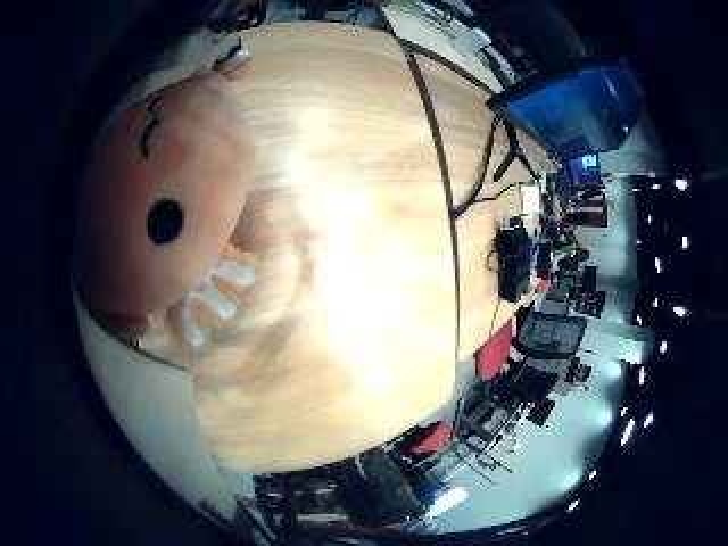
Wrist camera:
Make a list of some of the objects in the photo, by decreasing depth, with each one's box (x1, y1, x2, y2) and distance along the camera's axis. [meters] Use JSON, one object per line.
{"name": "red chair", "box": [478, 321, 512, 380], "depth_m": 0.888}
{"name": "black bag", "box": [496, 225, 532, 303], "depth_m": 0.333}

